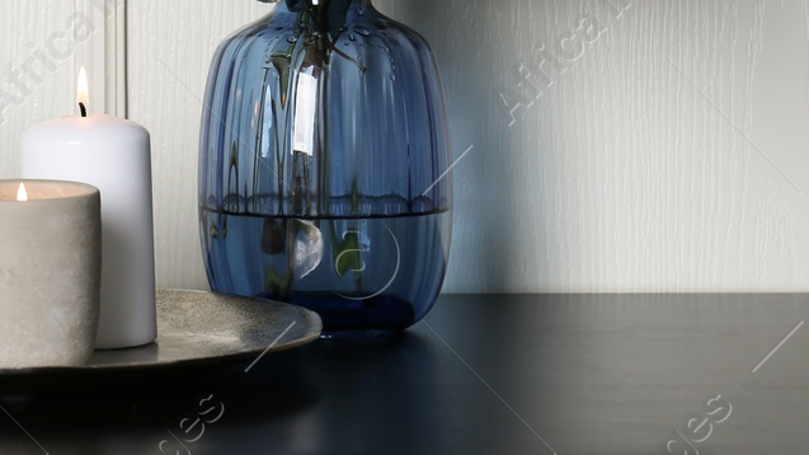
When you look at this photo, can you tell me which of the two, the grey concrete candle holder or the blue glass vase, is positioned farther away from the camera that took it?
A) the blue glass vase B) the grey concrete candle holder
A

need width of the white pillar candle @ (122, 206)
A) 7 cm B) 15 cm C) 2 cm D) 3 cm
A

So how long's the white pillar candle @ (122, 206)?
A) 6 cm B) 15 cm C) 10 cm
B

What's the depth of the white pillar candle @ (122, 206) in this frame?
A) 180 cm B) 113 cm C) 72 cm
B

